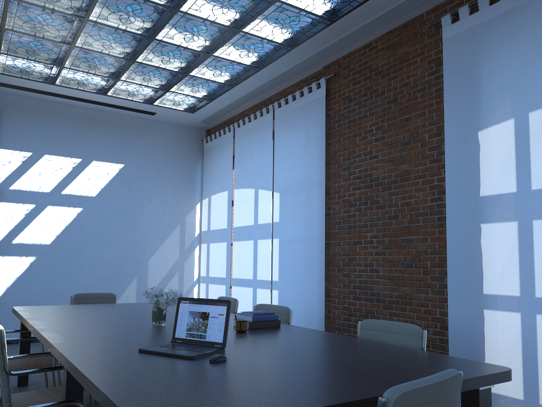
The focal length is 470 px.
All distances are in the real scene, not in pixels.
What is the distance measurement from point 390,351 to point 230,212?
5.80 meters

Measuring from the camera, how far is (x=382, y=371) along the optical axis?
2169 mm

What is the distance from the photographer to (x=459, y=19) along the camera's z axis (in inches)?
182

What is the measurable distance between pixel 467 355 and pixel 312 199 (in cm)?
282

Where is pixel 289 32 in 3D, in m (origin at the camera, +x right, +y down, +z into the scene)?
(0.21, -2.23, 5.51)

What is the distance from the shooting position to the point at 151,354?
2494 mm

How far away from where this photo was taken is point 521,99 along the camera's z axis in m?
3.97

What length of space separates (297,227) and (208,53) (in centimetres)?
258

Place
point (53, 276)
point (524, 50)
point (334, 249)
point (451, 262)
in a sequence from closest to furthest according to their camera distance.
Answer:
point (524, 50), point (451, 262), point (334, 249), point (53, 276)

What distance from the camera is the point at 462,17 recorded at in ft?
14.8

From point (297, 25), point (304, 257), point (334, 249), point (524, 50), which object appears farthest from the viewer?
point (304, 257)

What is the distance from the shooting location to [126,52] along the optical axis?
20.0 feet

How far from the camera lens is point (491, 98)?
13.8ft

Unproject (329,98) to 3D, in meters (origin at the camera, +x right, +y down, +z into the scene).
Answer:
(0.78, -1.65, 6.25)

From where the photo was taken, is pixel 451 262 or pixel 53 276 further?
pixel 53 276

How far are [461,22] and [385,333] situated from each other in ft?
10.4

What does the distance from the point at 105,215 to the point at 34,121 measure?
6.30ft

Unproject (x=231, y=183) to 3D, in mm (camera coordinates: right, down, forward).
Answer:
(-695, -680, 8263)

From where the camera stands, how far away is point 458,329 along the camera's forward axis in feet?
14.2

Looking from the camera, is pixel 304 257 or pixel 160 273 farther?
pixel 160 273

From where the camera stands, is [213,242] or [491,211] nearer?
[491,211]

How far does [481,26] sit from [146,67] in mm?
4299

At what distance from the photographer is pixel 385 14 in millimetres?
5027
